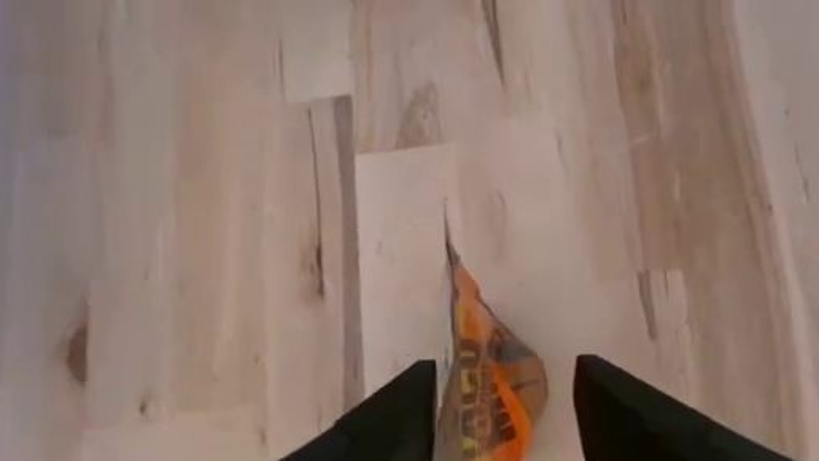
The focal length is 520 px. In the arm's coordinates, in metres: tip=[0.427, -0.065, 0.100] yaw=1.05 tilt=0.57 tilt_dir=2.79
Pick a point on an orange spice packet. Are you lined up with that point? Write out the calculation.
Orange spice packet: at (495, 395)
Where the gripper would land: (517, 389)
Offset right in the picture: about -0.006 m
Offset up in the picture: about -0.001 m
Picture right, in the arm's axes = (cos(yaw), sin(yaw)) = (cos(1.05), sin(1.05)) = (0.498, 0.867)
Picture up, in the arm's axes = (-sin(yaw), cos(yaw)) = (-0.867, 0.498)
Move = offset right * picture right + offset up * picture up = -0.006 * (0.498, 0.867) + (-0.001) * (-0.867, 0.498) = (-0.002, -0.006) m
Goal = tip + move = (0.427, -0.065) + (-0.002, -0.006) = (0.425, -0.071) m
Distance to move = sqrt((-0.002)^2 + (-0.006)^2) = 0.006 m
Lined up (within 0.02 m)? 0.006 < 0.02, so yes
